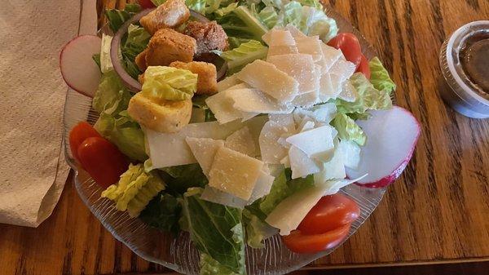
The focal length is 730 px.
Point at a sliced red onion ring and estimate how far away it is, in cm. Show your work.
Position in the image: (117, 49)
Opposite edges: (110, 55), (225, 62)
Size in pixels = √((225 − 110)² + (62 − 55)²) = 115 px
True size ≈ 5.9 cm
Depth = focal length × true size ÷ size in pixels = 730 × 5.9 ÷ 115 = 37.5 cm
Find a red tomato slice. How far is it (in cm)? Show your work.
Position in the image: (315, 240)
Opposite edges: (285, 245), (347, 235)
Size in pixels = √((347 − 285)² + (245 − 235)²) = 63 px
True size ≈ 3.0 cm
Depth = focal length × true size ÷ size in pixels = 730 × 3.0 ÷ 63 = 34.8 cm
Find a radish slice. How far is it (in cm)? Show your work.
Position in the image: (386, 146)
Opposite edges: (367, 186), (404, 109)
Size in pixels = √((404 − 367)² + (186 − 109)²) = 85 px
True size ≈ 4.6 cm
Depth = focal length × true size ÷ size in pixels = 730 × 4.6 ÷ 85 = 39.5 cm
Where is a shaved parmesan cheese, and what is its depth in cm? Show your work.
Position in the image: (178, 143)
Opposite edges: (148, 153), (266, 120)
Size in pixels = √((266 − 148)² + (153 − 120)²) = 123 px
True size ≈ 5.7 cm
Depth = focal length × true size ÷ size in pixels = 730 × 5.7 ÷ 123 = 33.8 cm
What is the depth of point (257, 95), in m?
0.351
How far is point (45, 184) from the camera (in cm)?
39.3
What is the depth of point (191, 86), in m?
0.337
